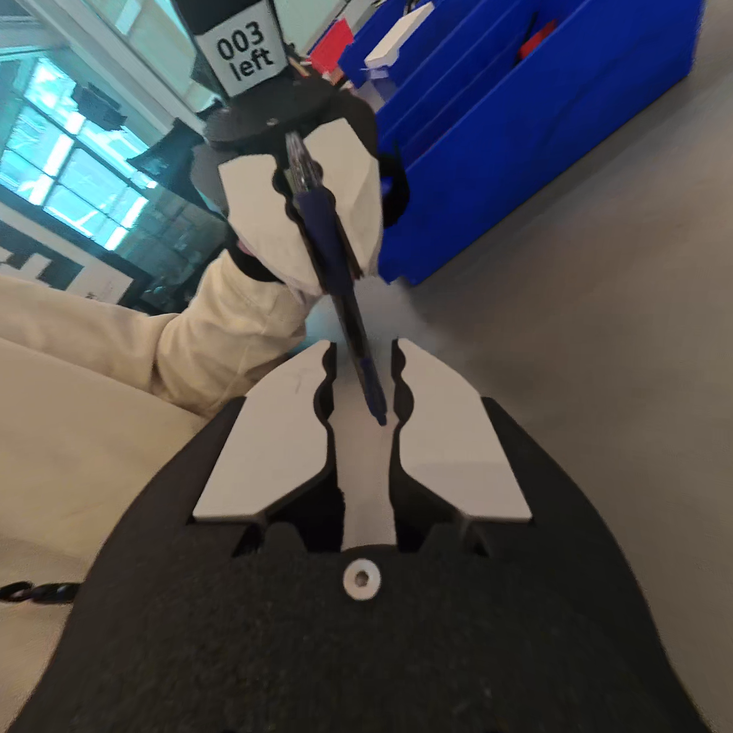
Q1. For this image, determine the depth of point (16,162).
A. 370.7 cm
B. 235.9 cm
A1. A

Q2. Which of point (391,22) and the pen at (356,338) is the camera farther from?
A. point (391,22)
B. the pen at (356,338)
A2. A

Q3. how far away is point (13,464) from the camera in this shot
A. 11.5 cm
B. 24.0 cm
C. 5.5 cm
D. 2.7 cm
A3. B

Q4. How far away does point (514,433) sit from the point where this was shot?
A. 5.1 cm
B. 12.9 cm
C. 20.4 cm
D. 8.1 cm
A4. D

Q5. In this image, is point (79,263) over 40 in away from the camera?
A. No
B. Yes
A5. A

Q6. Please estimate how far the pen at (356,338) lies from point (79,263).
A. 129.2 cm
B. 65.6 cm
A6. B

